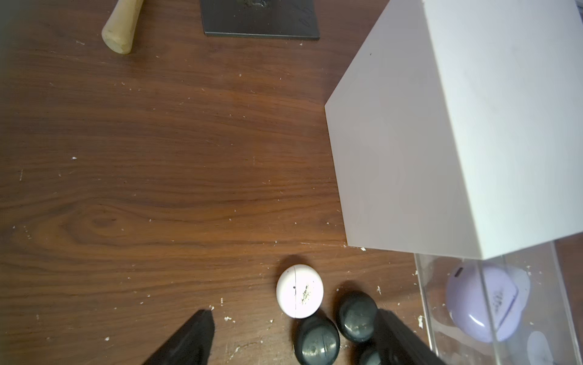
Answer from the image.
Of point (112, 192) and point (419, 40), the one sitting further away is point (112, 192).
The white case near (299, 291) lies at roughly 0.203 m from the camera.
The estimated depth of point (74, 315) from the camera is 0.178 m.
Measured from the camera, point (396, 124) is 0.149 m away.
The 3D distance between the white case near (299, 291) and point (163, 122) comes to 0.216 m.
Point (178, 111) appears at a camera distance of 0.220 m.
